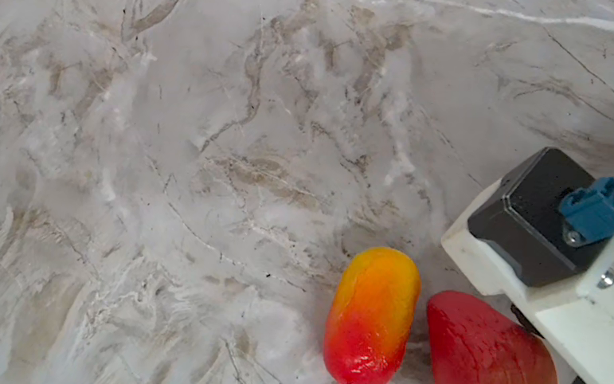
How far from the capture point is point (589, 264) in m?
0.201

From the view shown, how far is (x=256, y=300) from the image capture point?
335 mm

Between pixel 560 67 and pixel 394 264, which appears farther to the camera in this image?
pixel 560 67

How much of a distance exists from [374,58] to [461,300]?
0.576 feet

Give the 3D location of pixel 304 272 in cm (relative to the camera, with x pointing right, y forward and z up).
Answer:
(-0.5, 34.8, -4.7)

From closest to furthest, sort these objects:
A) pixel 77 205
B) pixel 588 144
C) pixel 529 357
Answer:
pixel 529 357
pixel 77 205
pixel 588 144

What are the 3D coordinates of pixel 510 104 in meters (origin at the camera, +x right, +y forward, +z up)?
(0.139, 0.424, 0.059)

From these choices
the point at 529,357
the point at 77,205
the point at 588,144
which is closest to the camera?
the point at 529,357

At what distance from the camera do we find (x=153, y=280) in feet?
1.068

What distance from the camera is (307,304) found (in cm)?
34.2

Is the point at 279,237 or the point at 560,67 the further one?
the point at 560,67

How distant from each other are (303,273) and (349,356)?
0.063 metres

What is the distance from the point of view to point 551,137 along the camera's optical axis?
42.0cm

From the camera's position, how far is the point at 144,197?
343 mm

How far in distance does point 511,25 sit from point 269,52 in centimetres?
19.0

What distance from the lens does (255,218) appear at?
1.162ft

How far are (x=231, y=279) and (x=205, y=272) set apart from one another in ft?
0.054

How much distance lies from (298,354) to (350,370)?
0.041 m

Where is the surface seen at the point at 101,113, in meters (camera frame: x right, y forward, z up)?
(-0.147, 0.358, 0.051)

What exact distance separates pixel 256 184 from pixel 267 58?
96mm

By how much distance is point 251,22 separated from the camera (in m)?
0.409

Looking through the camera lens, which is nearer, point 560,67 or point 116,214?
point 116,214

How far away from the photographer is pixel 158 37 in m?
0.389
